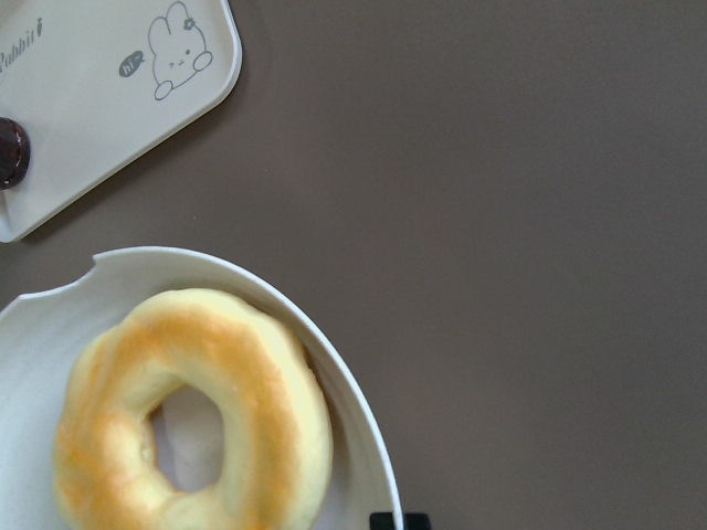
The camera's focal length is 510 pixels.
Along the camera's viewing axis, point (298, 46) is 33 centimeters out.
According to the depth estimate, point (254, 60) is 34 centimeters from the camera.
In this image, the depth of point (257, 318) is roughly 19 centimeters.
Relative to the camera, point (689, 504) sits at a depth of 23 centimeters.
